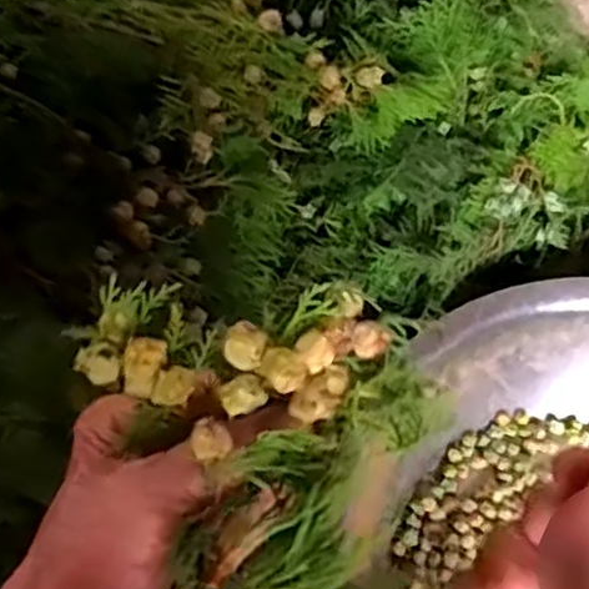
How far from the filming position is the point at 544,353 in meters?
0.731

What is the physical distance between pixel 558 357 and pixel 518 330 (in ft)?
0.190

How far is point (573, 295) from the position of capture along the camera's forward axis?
0.675 meters

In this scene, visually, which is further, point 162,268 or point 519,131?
point 519,131

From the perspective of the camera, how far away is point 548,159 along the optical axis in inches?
27.27

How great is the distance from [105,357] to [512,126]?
1.683ft

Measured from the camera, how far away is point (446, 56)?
2.155ft

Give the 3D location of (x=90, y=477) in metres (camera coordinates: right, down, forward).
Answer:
(-0.062, 0.056, 0.242)

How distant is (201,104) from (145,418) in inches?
11.72

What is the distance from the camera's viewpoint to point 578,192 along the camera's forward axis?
0.761 m

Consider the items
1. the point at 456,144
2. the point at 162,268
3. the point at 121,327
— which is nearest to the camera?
the point at 121,327

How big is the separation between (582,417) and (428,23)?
0.399 metres

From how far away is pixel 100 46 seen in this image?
556 millimetres

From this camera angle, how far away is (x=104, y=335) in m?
0.244

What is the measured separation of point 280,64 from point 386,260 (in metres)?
0.229

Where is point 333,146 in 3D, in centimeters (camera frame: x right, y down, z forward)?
(3.2, -12.2, 66.6)

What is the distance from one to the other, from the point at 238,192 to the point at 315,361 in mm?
336

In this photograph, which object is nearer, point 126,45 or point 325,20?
point 126,45

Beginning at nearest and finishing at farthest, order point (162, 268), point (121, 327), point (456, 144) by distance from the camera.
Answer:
point (121, 327), point (162, 268), point (456, 144)

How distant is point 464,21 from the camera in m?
0.657

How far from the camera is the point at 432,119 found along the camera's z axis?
2.122 ft

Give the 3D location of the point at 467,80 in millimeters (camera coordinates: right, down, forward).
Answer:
(144, -179, 682)

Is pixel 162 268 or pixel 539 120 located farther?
pixel 539 120
